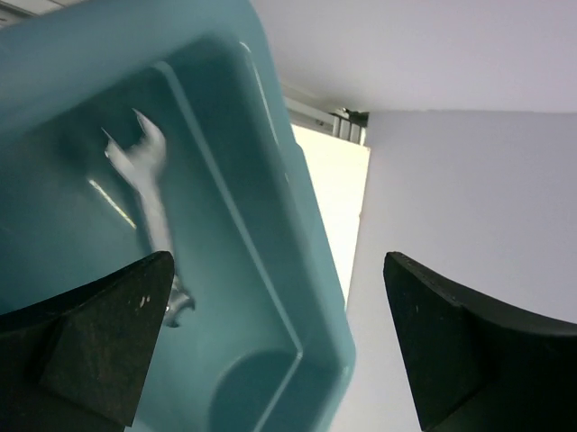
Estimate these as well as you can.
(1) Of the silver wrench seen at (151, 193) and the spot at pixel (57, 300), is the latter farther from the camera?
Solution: no
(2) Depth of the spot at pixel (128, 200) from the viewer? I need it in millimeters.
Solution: The depth is 195 millimeters.
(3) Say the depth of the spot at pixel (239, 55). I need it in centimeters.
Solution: Somewhere near 14.0 centimeters.
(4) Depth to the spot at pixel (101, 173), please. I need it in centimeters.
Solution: Somewhere near 18.1 centimeters.
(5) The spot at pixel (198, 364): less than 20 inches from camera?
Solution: yes
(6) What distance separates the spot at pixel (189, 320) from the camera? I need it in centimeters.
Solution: The spot at pixel (189, 320) sits about 24.6 centimeters away.
